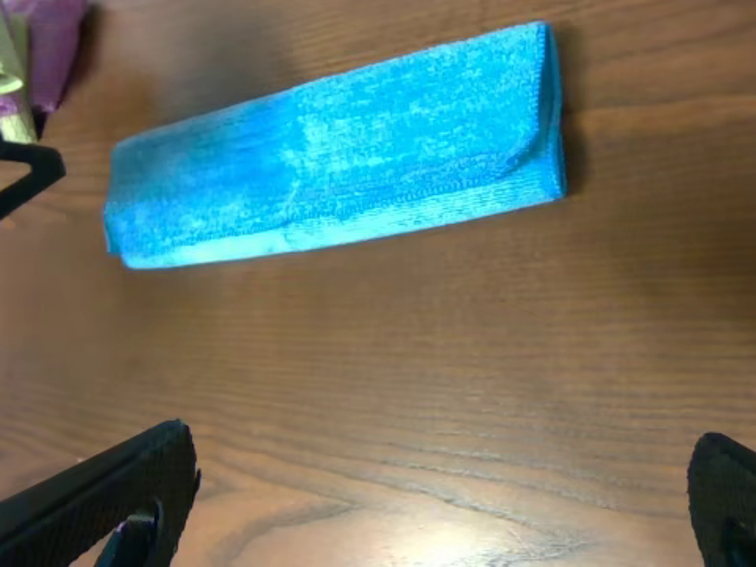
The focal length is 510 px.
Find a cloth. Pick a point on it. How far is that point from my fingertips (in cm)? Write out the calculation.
Where the fingertips would meet: pixel (438, 468), depth ≈ 9.5 cm
Cloth: pixel (403, 147), depth ≈ 26.8 cm
Ahead = object depth − fingertip depth = 26.8 − 9.5 = 17.3 cm
Right of the fingertips ≈ -1.8 cm
Down from the fingertips ≈ -10.5 cm
Distance = √(ahead² + right² + down²) = √(17.3² + (-1.8)² + (-10.5)²) = 20.3 cm
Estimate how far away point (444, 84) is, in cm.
25.8
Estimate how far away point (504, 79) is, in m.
0.242
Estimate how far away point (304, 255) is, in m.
0.301
